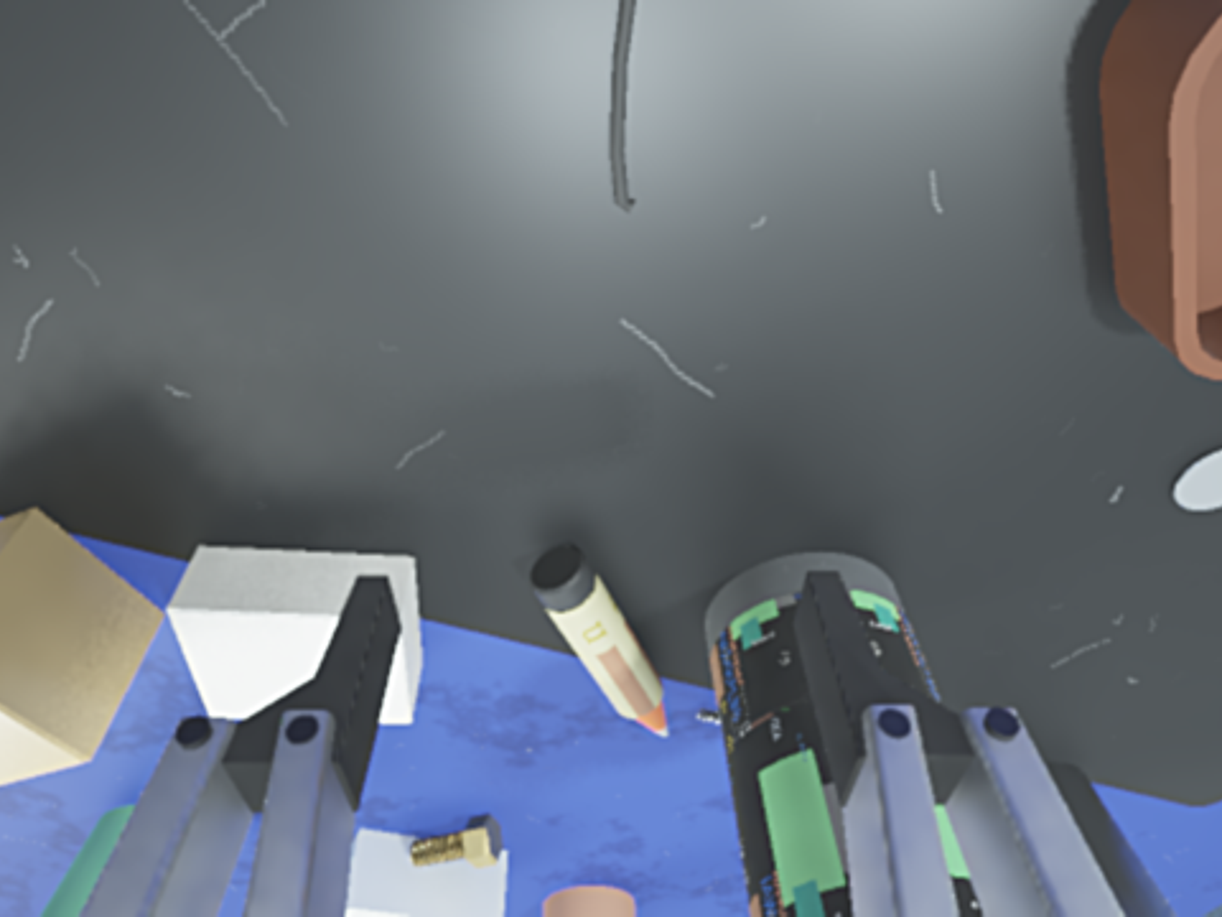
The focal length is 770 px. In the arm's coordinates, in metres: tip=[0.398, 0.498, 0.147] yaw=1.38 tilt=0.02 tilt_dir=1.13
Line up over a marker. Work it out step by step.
Marker: at (599, 632)
Going straight down, the gripper lands at: (592, 366)
Error right in the picture ~ 0.000 m
Error up in the picture ~ -0.086 m
Picture right, in the arm's axes = (cos(yaw), sin(yaw)) = (cos(1.38), sin(1.38)) = (0.190, 0.982)
Picture up, in the arm's axes = (-sin(yaw), cos(yaw)) = (-0.982, 0.190)
Move = error right * picture right + error up * picture up = 0.000 * (0.190, 0.982) + (-0.086) * (-0.982, 0.190) = (0.084, -0.016) m
New position = tip + move = (0.398, 0.498) + (0.084, -0.016) = (0.482, 0.482) m
Length of the move = sqrt(0.084**2 + (-0.016)**2) = 0.086 m
Lined up already (within 0.02 m)? 0.086 >= 0.02, so no
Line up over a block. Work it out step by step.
Block: at (418, 887)
Going straight down, the gripper lands at: (592, 366)
Error right in the picture ~ -0.083 m
Error up in the picture ~ -0.263 m
Picture right, in the arm's axes = (cos(yaw), sin(yaw)) = (cos(1.38), sin(1.38)) = (0.190, 0.982)
Picture up, in the arm's axes = (-sin(yaw), cos(yaw)) = (-0.982, 0.190)
Move = error right * picture right + error up * picture up = -0.083 * (0.190, 0.982) + (-0.263) * (-0.982, 0.190) = (0.242, -0.131) m
New position = tip + move = (0.398, 0.498) + (0.242, -0.131) = (0.640, 0.367) m
Length of the move = sqrt(0.242**2 + (-0.131)**2) = 0.275 m
Lined up already (within 0.02 m)? 0.275 >= 0.02, so no
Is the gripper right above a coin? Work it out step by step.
Coin: at (1218, 477)
Going straight down, the gripper lands at: (592, 366)
Error right in the picture ~ 0.180 m
Error up in the picture ~ -0.041 m
Picture right, in the arm's axes = (cos(yaw), sin(yaw)) = (cos(1.38), sin(1.38)) = (0.190, 0.982)
Picture up, in the arm's axes = (-sin(yaw), cos(yaw)) = (-0.982, 0.190)
Move = error right * picture right + error up * picture up = 0.180 * (0.190, 0.982) + (-0.041) * (-0.982, 0.190) = (0.074, 0.169) m
New position = tip + move = (0.398, 0.498) + (0.074, 0.169) = (0.472, 0.667) m
Length of the move = sqrt(0.074**2 + 0.169**2) = 0.184 m
Lined up (within 0.02 m)? 0.184 >= 0.02, so no
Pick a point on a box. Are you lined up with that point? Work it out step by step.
Box: at (281, 622)
Going straight down, the gripper lands at: (592, 366)
Error right in the picture ~ -0.090 m
Error up in the picture ~ -0.067 m
Picture right, in the arm's axes = (cos(yaw), sin(yaw)) = (cos(1.38), sin(1.38)) = (0.190, 0.982)
Picture up, in the arm's axes = (-sin(yaw), cos(yaw)) = (-0.982, 0.190)
Move = error right * picture right + error up * picture up = -0.090 * (0.190, 0.982) + (-0.067) * (-0.982, 0.190) = (0.049, -0.101) m
New position = tip + move = (0.398, 0.498) + (0.049, -0.101) = (0.447, 0.397) m
Length of the move = sqrt(0.049**2 + (-0.101)**2) = 0.112 m
Lined up (within 0.02 m)? 0.112 >= 0.02, so no
